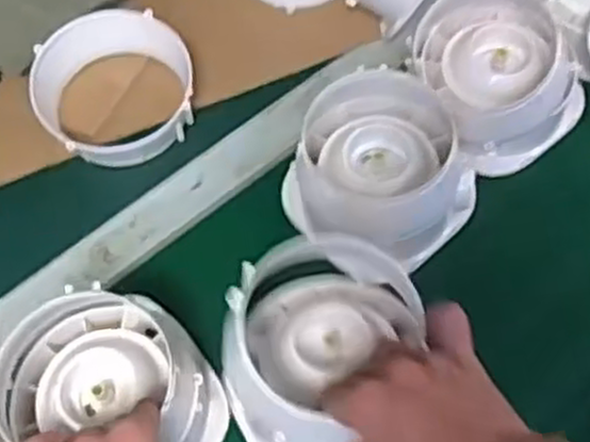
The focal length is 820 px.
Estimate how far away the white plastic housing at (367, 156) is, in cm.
65.4
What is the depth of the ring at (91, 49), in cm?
69.6
